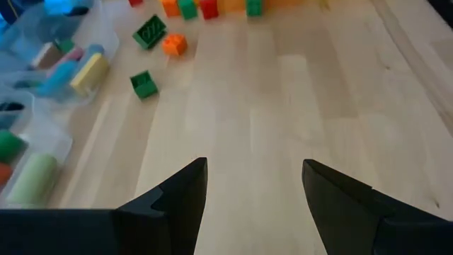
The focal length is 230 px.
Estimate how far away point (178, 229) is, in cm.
6.7
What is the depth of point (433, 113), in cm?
28.4
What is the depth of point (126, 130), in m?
0.33
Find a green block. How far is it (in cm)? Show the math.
Position in the image: (144, 85)
Edges: (138, 74), (149, 96)
Size in the image = √((149 - 138)² + (96 - 74)²) = 25 px
Real size ≈ 4.0 cm
Depth = focal length × real size / size in the image = 230 × 4.0 / 25 = 36.8 cm
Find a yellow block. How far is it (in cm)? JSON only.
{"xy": [92, 73], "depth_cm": 37.9}
